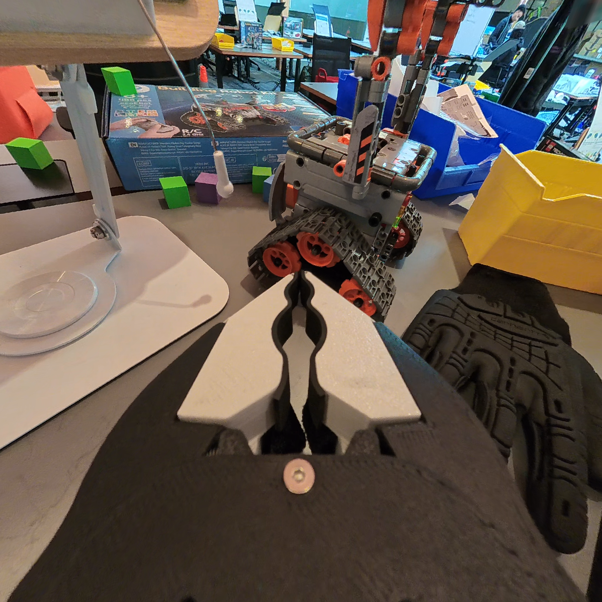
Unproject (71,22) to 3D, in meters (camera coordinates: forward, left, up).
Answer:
(0.099, 0.090, 0.110)

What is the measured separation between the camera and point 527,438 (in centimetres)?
16.9

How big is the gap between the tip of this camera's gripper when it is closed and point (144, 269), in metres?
0.161

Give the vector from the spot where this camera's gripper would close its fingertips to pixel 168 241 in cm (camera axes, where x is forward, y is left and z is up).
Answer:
(10.4, 13.4, 4.5)

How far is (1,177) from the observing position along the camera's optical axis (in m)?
0.292

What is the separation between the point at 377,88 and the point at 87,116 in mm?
156

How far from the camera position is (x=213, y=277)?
23.3 cm

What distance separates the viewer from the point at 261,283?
239mm

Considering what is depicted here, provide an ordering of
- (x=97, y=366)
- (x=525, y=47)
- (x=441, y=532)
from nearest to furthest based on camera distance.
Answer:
(x=441, y=532), (x=97, y=366), (x=525, y=47)

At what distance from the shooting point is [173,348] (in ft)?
0.615

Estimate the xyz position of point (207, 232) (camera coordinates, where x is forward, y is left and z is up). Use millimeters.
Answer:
(279, 103, 76)

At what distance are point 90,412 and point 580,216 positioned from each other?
16.16 inches

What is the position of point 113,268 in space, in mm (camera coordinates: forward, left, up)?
(224, 167, 29)

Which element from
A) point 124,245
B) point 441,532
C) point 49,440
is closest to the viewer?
point 441,532

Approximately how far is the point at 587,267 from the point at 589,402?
0.555ft

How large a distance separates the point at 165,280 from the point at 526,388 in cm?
29.0

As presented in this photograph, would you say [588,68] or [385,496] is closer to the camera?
[385,496]

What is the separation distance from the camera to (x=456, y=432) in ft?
0.198

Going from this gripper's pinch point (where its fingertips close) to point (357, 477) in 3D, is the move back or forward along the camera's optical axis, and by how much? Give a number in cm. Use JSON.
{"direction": "back", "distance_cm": 10.3}

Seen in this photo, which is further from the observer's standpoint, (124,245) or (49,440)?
(124,245)

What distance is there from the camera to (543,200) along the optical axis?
22.0cm

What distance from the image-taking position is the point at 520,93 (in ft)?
3.477

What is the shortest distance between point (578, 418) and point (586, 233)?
0.181 m

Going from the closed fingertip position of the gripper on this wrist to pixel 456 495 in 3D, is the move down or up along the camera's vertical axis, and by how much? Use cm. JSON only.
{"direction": "down", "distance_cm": 5.1}

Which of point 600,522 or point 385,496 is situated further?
point 600,522

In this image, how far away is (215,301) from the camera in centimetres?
21.6

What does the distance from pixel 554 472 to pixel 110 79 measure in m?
0.599
